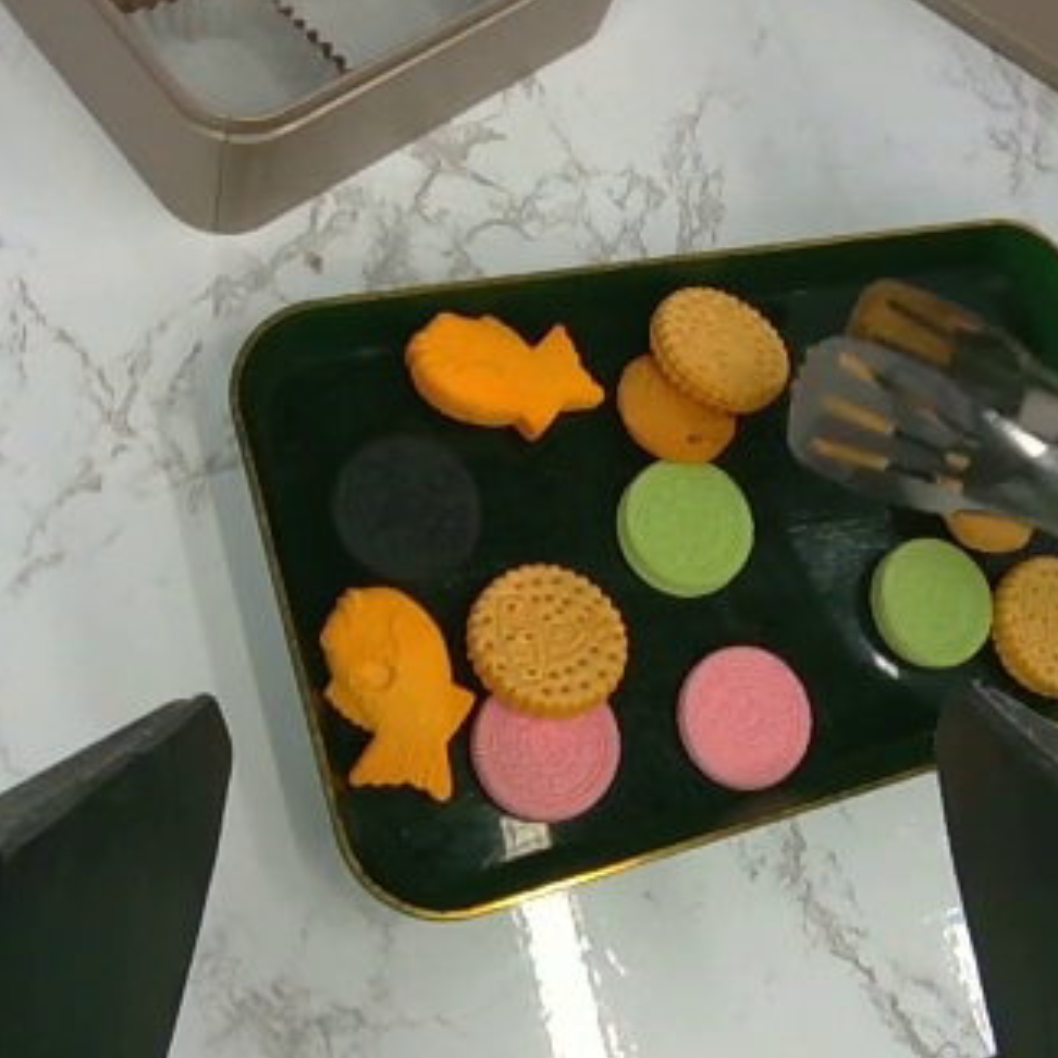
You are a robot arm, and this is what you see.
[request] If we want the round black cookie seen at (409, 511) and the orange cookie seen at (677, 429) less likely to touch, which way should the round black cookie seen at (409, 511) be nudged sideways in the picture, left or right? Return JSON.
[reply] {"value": "left"}
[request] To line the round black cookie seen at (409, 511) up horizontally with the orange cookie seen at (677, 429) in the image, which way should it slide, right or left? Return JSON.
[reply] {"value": "right"}
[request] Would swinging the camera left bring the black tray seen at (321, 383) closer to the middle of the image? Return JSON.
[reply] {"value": "yes"}
